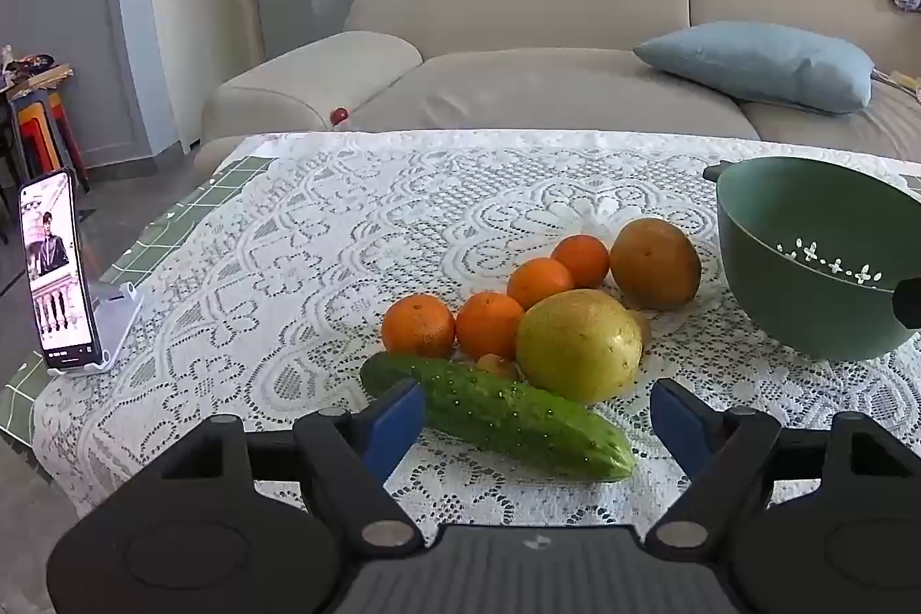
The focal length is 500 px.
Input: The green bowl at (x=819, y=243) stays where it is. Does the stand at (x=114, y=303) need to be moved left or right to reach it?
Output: right
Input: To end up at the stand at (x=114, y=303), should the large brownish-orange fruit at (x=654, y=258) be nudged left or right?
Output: left
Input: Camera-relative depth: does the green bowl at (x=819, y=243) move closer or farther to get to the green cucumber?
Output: closer
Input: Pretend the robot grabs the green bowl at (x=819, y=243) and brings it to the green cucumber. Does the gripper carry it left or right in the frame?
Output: left
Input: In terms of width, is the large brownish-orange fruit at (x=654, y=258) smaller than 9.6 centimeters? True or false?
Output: true
